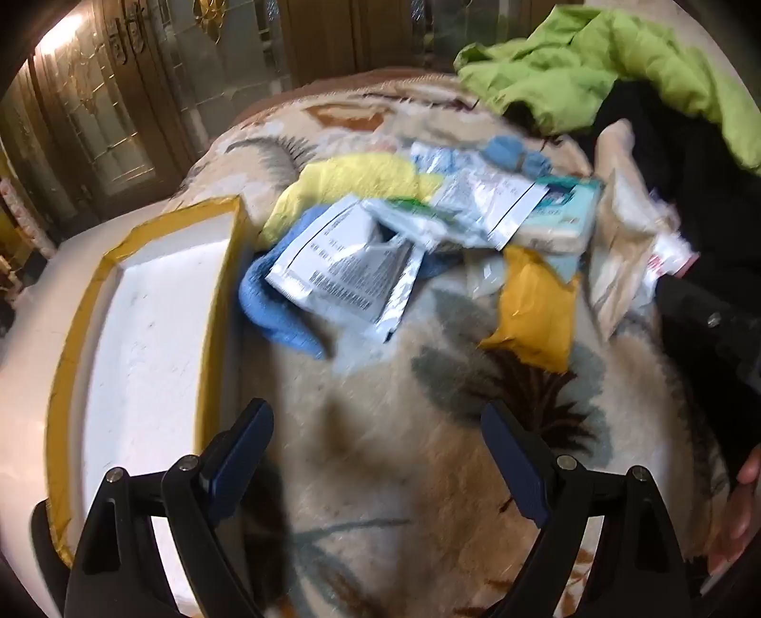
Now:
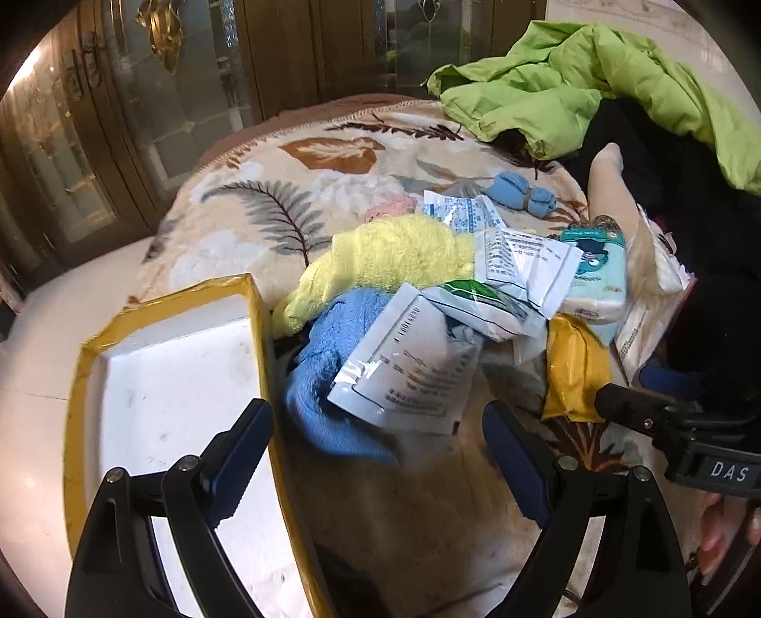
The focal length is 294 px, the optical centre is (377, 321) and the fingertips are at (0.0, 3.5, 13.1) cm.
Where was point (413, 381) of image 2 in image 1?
[334, 267]
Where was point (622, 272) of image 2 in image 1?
[585, 209]
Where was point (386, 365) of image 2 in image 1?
[314, 252]
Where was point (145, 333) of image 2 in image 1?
[156, 245]
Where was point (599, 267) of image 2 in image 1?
[561, 204]
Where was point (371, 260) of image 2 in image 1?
[332, 183]
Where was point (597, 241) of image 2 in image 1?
[567, 186]
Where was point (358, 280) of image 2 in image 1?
[322, 199]
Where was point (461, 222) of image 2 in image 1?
[441, 170]
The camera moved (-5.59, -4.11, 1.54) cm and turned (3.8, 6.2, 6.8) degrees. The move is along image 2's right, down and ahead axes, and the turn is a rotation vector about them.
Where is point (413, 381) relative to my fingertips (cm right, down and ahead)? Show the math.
Match in image 1: (334, 267)
Lens distortion: small
Without the rotation = (334, 267) rotated by (-3.8, -6.2, -6.8) degrees = (296, 293)
Parallax in x = 296 − 413 = -117 px
Pixels from centre = 296 − 377 = -81 px
Depth = (focal length × move right − pixels from centre × move ahead) / parallax = (294 × (-5.59) − (-81) × 1.54) / (-117) = (-1643.46 − (-124.74)) / (-117) = -1518.72 / (-117) = 13.0 cm
Right of the camera = (x − centre x) × depth / focal length = (413 − 377) × 13.0 / 294 = 1.6 cm
Down from the camera = (y − centre y) × depth / focal length = (381 − 321) × 13.0 / 294 = 2.7 cm
Offset = (right, down, depth) − fingertips = (1.6, 2.7, 13.0) − (0.0, 3.5, 13.1) = (1.6, -0.8, -0.1) cm
Between the fingers? yes
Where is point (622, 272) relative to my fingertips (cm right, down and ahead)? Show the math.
Match in image 1: (585, 209)
Lens distortion: too large to triangulate
Depth by eye ≈ 14.0 cm
Right of the camera ≈ 16.0 cm
Down from the camera ≈ -3.2 cm
Offset = (right, down, depth) − fingertips = (16.0, -3.2, 14.0) − (0.0, 3.5, 13.1) = (16.0, -6.7, 0.9) cm
Between the fingers? no
